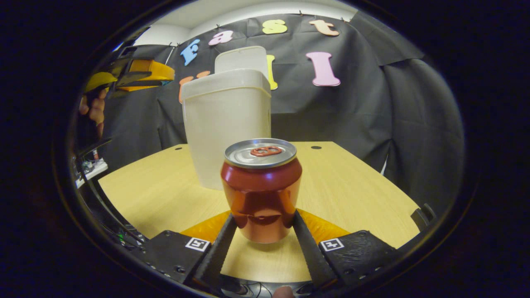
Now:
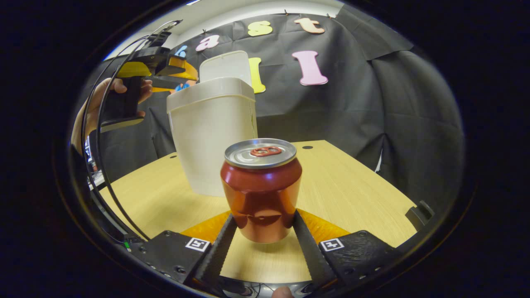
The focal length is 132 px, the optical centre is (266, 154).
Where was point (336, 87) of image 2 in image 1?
[347, 90]
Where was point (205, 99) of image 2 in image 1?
[223, 89]
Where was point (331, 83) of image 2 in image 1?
[343, 85]
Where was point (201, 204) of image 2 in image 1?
[208, 198]
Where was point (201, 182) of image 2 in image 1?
[210, 175]
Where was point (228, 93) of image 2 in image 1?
[248, 84]
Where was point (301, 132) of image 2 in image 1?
[311, 132]
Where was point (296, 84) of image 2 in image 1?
[308, 84]
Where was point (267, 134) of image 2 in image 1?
[278, 131]
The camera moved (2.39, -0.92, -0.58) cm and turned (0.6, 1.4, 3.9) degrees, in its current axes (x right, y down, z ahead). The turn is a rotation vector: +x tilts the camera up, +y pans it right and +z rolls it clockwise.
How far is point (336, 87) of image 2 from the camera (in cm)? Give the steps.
Same point in image 1: (347, 90)
Lens distortion: too large to triangulate
Depth ≈ 58.4 cm
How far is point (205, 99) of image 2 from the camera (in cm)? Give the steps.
Same point in image 1: (223, 89)
Lens distortion: too large to triangulate
Depth ≈ 22.3 cm
